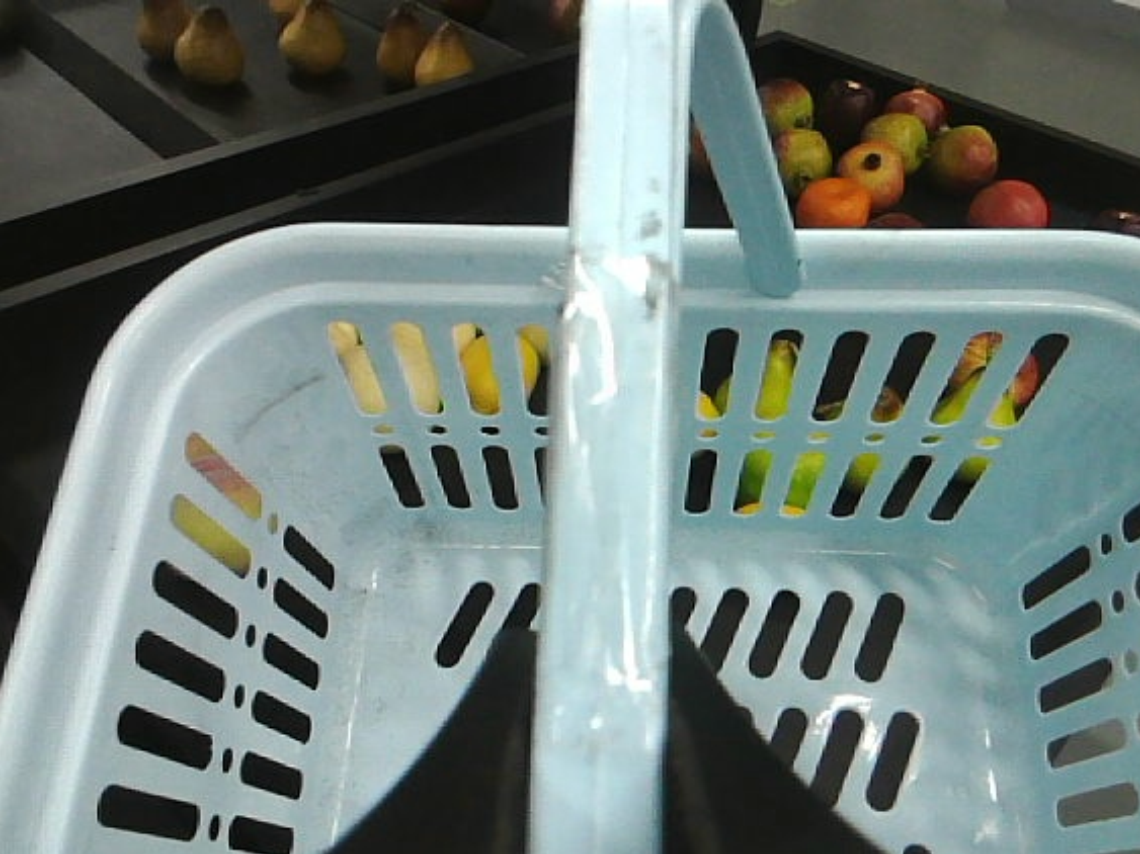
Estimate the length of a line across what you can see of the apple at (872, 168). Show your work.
Real size ≈ 7.3 cm
Edges: (853, 146), (899, 200)
Apparent size = √((899 - 853)² + (200 - 146)²) = 71 px
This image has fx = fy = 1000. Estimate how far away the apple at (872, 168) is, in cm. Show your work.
Depth = focal length × real size / apparent size = 1000 × 7.3 / 71 = 102.8 cm
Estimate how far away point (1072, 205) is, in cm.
105.6
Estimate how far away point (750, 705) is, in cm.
32.8
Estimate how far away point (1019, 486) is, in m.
0.298
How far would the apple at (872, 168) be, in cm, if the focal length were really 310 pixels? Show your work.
Depth = focal length × real size / apparent size = 310 × 7.3 / 71 = 31.9 cm
